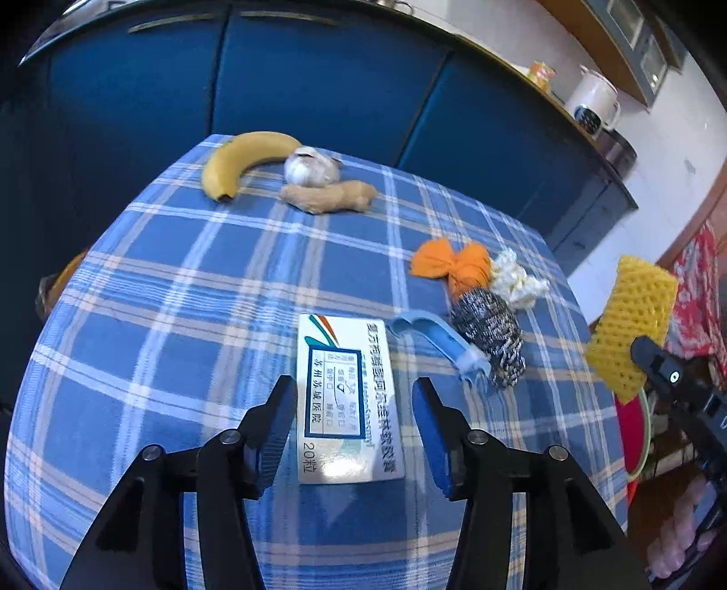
Q1. Looking at this photo, is pixel column 376, row 181 farther from the camera than pixel column 281, row 311?
(A) Yes
(B) No
A1. A

Q2. Depth to pixel column 196, row 465, please.
(A) 65 mm
(B) 134 mm
A2. A

Q3. Could you figure out which of pixel column 323, row 545 and pixel column 216, row 318 is farther away?
(A) pixel column 216, row 318
(B) pixel column 323, row 545
A3. A

Q4. Which sits in front relative to the camera, pixel column 483, row 360 or pixel column 330, row 428?
(A) pixel column 330, row 428
(B) pixel column 483, row 360
A4. A

Q5. Pixel column 483, row 360 is how far from pixel column 196, row 465?
(A) 77 mm
(B) 169 mm
(C) 370 mm
A5. B

Q6. So how far is pixel column 330, row 428 from pixel column 376, row 181?
(A) 171 mm
(B) 107 mm
(C) 67 mm
(D) 273 mm
A6. D

